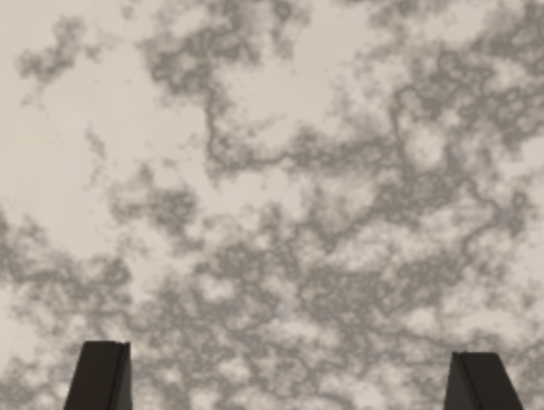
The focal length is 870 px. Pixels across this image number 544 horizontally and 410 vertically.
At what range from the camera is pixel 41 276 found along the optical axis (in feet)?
0.729

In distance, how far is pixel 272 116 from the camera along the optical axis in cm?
20.5

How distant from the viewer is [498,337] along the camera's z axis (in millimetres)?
230

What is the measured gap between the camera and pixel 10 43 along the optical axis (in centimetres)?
19.7

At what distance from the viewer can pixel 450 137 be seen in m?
0.207

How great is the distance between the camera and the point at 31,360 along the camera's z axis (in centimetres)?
23.3
